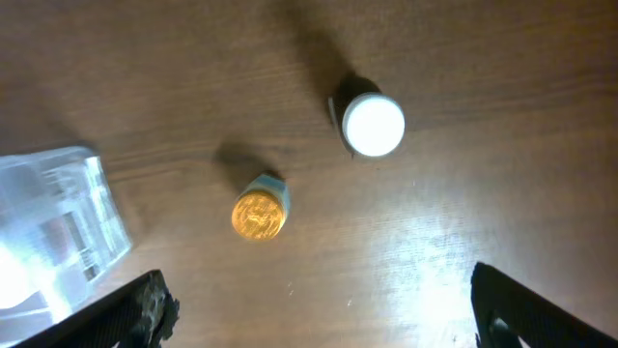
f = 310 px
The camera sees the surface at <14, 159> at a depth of 8 inches.
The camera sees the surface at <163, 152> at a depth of 11 inches.
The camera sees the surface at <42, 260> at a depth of 8 inches.
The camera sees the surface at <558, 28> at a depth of 10 inches.
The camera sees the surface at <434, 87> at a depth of 10 inches.
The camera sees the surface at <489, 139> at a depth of 11 inches.
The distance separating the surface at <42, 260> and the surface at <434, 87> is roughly 13 inches.
